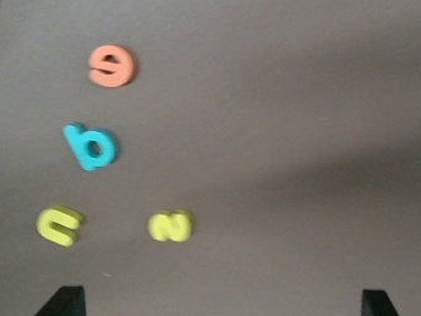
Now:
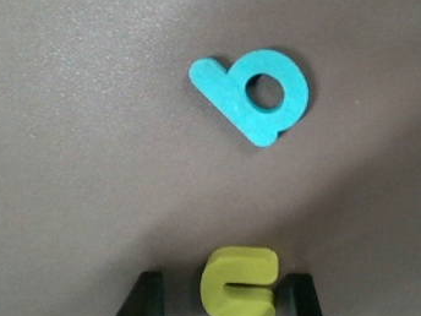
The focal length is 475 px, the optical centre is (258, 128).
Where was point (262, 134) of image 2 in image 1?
[88, 165]
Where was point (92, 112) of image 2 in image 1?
[17, 125]
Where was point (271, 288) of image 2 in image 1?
[74, 231]
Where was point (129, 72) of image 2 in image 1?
[39, 115]
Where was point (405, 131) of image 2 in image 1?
[153, 185]
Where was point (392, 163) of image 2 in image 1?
[143, 196]
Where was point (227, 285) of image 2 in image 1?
[51, 223]
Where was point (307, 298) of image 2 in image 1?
on the gripper
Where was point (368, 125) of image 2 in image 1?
[138, 177]
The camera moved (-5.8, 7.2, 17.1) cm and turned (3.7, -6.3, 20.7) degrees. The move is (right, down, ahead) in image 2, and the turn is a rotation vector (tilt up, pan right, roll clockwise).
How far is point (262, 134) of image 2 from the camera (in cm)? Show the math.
In image 1: (88, 165)
Lens distortion: small
With the camera's turn undone = (88, 165) rotated by (-3.7, 6.3, -20.7) degrees = (171, 241)
Parallax in y = 241 - 134 = 107 px
Pixels from centre = 241 - 128 = 113 px
Depth = (focal length * move down - pixels from centre * move ahead) / parallax = (475 * 7.2 - 113 * 17.1) / 107 = (3420 - 1932.3) / 107 = 1487.7 / 107 = 13.9 cm
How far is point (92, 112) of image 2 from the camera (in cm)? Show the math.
In image 1: (17, 125)
Lens distortion: small
With the camera's turn undone = (17, 125) rotated by (-3.7, 6.3, -20.7) degrees = (96, 228)
Parallax in y = 228 - 112 = 116 px
Pixels from centre = 228 - 128 = 100 px
Depth = (focal length * move down - pixels from centre * move ahead) / parallax = (475 * 7.2 - 100 * 17.1) / 116 = (3420 - 1710) / 116 = 1710 / 116 = 14.7 cm
